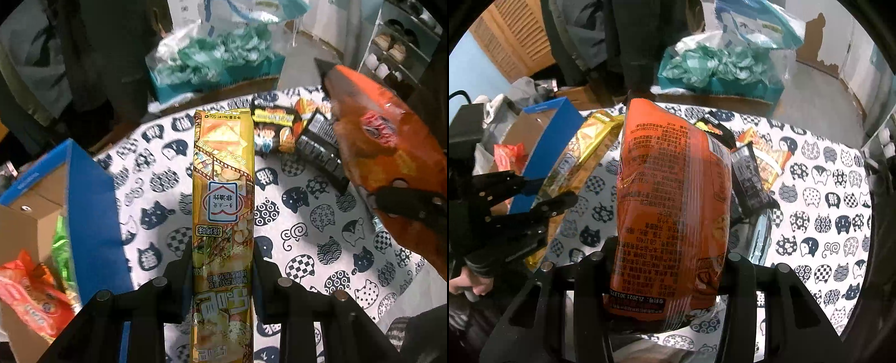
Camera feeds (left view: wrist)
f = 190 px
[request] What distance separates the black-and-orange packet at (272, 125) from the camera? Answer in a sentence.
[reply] The distance from the camera to the black-and-orange packet at (272, 125) comes out to 264 mm.
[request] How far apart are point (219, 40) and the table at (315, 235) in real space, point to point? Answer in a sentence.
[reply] Point (219, 40) and the table at (315, 235) sit about 437 mm from each other.
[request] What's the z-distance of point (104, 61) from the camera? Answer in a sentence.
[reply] Point (104, 61) sits 269 mm from the camera.
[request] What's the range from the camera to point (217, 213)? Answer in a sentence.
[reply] From the viewpoint of this photo, point (217, 213) is 103 mm away.
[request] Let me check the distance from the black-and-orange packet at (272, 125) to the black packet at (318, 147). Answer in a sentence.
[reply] From the black-and-orange packet at (272, 125) to the black packet at (318, 147) it is 75 mm.
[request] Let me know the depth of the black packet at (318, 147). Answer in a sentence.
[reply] The estimated depth of the black packet at (318, 147) from the camera is 249 mm.
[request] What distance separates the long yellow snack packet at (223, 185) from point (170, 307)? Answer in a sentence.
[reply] The estimated distance from point (170, 307) to the long yellow snack packet at (223, 185) is 70 mm.
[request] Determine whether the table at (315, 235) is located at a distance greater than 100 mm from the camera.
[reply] yes
